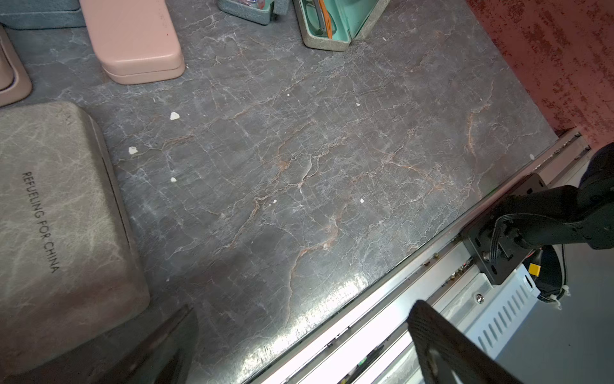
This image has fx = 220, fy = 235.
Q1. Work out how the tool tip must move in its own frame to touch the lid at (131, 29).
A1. 15.8 cm to the left, 12.2 cm up, 17.5 cm forward.

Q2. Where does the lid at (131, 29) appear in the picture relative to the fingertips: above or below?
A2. Above.

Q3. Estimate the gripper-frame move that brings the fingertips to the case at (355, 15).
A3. 7.1 cm to the right, 15.7 cm up, 31.0 cm forward.

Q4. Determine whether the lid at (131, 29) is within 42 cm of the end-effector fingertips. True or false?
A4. True.

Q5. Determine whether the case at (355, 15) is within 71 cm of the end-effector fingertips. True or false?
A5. True.

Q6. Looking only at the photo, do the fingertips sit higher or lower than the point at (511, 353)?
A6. Higher.

